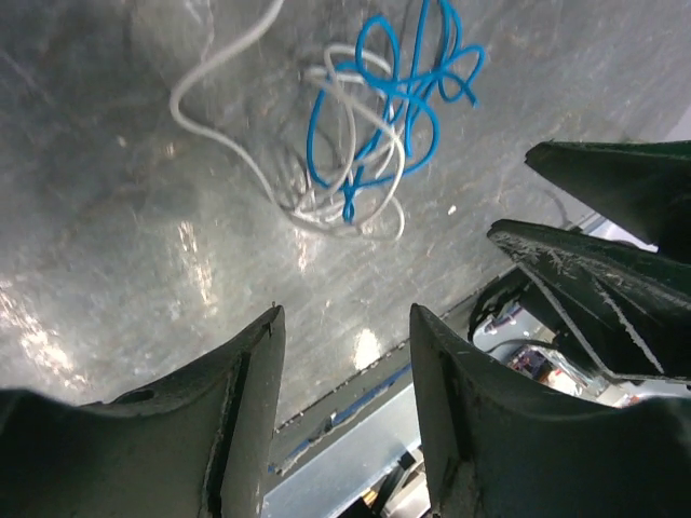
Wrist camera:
So is point 421,204 further from the camera than 500 mm, would you say? Write 1 for yes and 0 for no.
0
Check whether the distance from the camera to point 3,175 exceeds 210 mm. Write 1 for yes and 0 for no.
0
Point 3,175 and point 227,478: distance (mm)? Leave out the unit.
86
how far between point 421,204 and point 112,295
I need it in mm. Leave out the unit.
159
